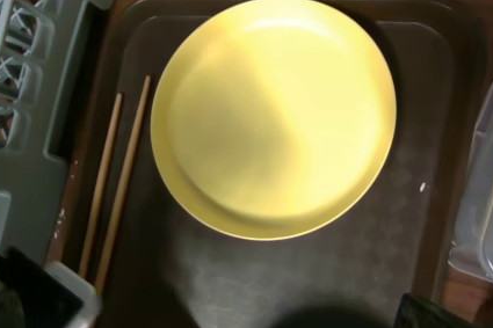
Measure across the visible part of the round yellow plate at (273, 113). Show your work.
Physical size: about 18.7 cm
Opposite edges: (152, 118), (394, 118)
Apparent size = 394 - 152 = 242 px
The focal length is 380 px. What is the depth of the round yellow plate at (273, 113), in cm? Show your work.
Depth = focal length * physical size / apparent size = 380 * 18.7 / 242 = 29.4 cm
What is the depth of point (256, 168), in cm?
30.2
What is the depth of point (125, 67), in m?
0.35
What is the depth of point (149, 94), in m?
0.34
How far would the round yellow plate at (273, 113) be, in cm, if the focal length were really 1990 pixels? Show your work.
Depth = focal length * physical size / apparent size = 1990 * 18.7 / 242 = 153.8 cm
